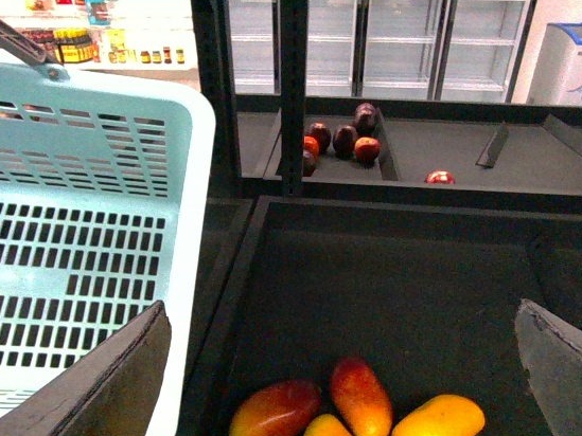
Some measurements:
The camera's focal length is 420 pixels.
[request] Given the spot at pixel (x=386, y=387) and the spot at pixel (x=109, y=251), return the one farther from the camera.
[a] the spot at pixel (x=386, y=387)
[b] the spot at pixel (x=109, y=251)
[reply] [a] the spot at pixel (x=386, y=387)
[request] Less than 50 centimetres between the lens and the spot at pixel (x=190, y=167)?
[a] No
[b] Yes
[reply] [b] Yes
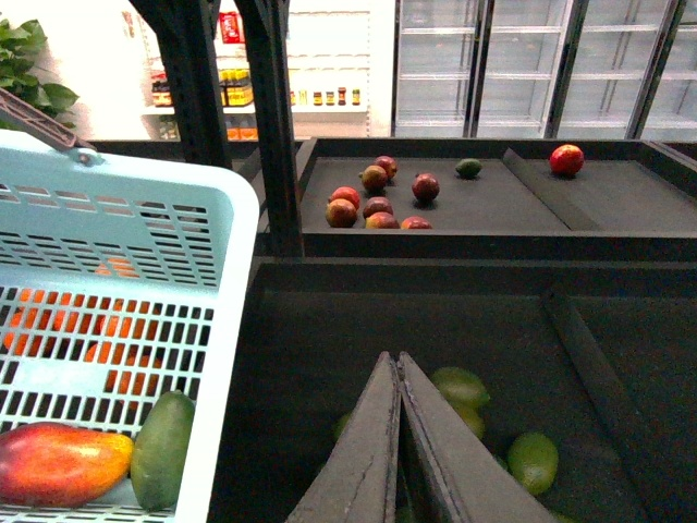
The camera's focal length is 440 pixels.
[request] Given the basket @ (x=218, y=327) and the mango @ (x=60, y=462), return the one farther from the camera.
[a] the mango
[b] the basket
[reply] [a] the mango
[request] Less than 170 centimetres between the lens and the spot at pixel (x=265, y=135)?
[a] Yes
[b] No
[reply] [a] Yes
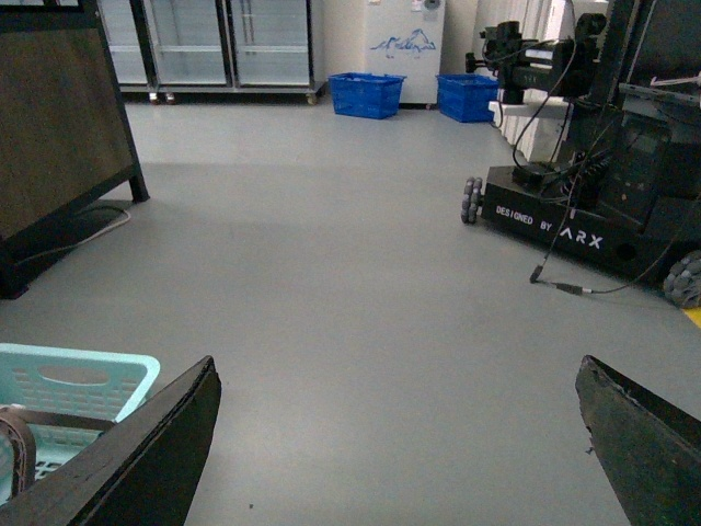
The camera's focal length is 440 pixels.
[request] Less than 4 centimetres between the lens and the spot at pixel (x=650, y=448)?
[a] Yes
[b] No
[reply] [b] No
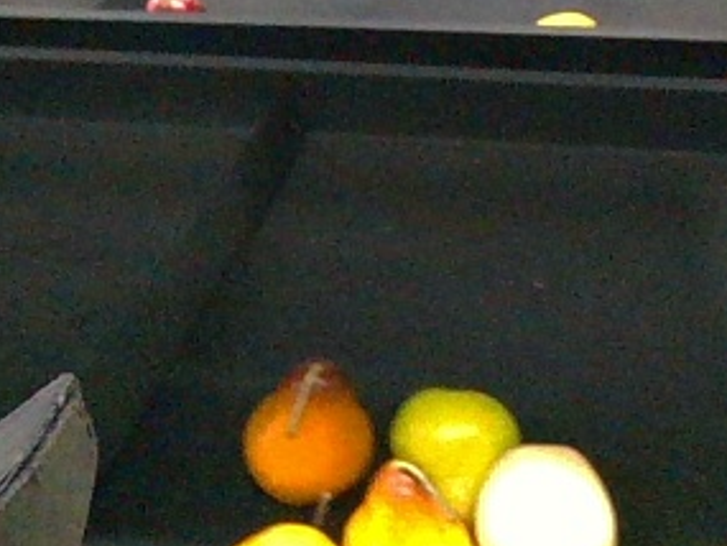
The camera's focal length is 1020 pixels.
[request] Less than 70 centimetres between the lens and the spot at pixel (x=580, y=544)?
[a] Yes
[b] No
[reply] [a] Yes
